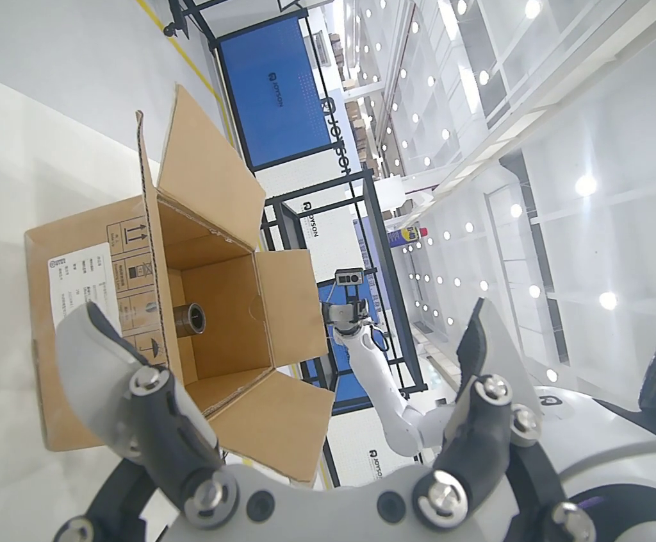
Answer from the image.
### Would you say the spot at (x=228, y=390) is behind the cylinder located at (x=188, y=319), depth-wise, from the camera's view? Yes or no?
no

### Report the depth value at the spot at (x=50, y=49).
1.21 meters

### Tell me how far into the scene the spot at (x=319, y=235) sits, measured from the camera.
3.45 meters

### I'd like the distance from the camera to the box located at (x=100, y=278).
0.30 meters

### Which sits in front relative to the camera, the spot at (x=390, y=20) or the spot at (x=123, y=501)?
the spot at (x=123, y=501)

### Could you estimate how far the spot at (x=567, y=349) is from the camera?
4.68 meters

